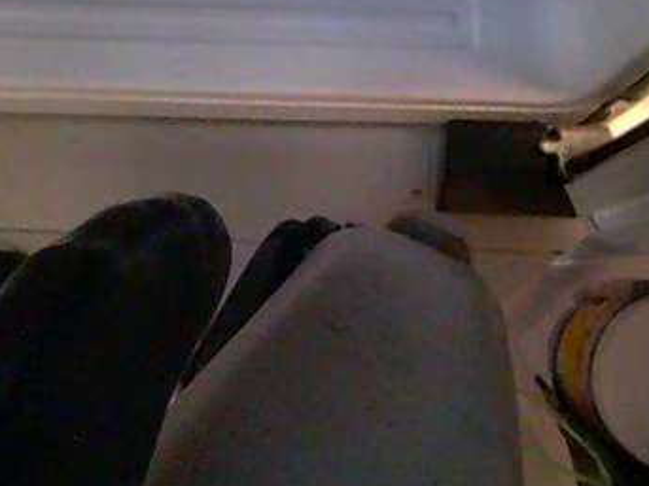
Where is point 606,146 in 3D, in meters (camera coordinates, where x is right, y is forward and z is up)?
(0.153, 0.403, 0.052)

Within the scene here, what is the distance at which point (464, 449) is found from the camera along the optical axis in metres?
0.114

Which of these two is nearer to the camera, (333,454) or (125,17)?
(333,454)

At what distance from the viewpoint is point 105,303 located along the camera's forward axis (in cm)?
7.5

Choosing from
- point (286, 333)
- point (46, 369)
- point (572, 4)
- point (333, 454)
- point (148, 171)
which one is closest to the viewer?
point (46, 369)

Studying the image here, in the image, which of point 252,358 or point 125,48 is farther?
point 125,48

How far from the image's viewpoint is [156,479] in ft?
0.327

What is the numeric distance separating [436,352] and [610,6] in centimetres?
26.7

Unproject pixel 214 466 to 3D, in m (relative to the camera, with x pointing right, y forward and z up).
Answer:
(-0.014, 0.103, -0.028)

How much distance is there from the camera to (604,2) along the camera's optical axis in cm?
34.4

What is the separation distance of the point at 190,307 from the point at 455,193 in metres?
0.423

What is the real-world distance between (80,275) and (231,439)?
41 mm

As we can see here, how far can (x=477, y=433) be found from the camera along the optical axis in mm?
118

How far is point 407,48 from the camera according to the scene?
0.415 meters

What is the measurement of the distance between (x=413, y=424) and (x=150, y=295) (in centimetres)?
4.9

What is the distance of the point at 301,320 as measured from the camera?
0.138m

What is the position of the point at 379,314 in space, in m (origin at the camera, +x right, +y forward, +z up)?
(0.010, 0.144, -0.013)

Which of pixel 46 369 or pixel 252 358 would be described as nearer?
pixel 46 369

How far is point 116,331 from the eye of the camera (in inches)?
3.04

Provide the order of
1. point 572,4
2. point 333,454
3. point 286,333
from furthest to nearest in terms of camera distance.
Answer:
point 572,4, point 286,333, point 333,454

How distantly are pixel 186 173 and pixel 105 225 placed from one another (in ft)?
1.476

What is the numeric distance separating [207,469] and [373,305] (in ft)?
0.175

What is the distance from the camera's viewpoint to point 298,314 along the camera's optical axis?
141 mm
